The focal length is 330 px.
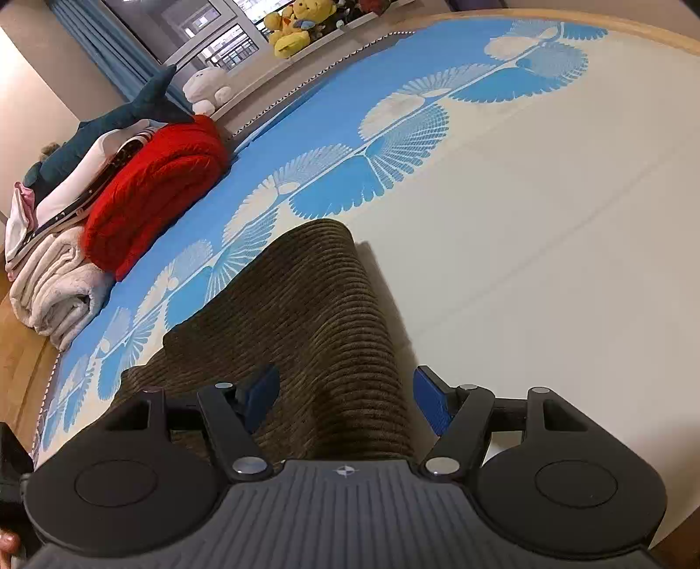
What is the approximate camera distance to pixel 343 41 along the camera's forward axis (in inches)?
42.17

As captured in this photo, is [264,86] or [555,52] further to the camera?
[264,86]

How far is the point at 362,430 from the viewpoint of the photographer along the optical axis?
14.0 cm

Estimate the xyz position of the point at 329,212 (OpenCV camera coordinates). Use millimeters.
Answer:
(-20, -99, 396)

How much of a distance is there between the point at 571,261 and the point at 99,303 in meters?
1.287

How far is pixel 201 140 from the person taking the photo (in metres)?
0.840

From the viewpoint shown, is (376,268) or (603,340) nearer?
(603,340)

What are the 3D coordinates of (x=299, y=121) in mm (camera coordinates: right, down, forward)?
(-122, -452, 778)

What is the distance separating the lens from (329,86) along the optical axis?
0.894 metres

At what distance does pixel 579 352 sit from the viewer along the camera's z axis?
0.153 meters

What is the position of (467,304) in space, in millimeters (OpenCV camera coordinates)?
(85, 8, 218)

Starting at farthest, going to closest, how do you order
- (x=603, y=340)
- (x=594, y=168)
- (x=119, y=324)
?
(x=119, y=324)
(x=594, y=168)
(x=603, y=340)

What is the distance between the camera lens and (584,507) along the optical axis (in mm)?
37

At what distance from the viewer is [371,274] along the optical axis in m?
0.290

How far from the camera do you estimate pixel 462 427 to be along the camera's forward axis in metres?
0.071

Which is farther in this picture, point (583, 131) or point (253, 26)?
point (253, 26)

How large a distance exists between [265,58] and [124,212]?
929 mm

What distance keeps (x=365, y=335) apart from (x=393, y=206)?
197 mm

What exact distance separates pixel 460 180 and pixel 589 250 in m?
0.153

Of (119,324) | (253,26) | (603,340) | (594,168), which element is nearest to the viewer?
(603,340)

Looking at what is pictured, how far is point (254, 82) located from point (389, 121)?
97.4cm

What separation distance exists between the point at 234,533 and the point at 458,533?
1.37 inches

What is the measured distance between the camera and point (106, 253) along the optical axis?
0.878 m
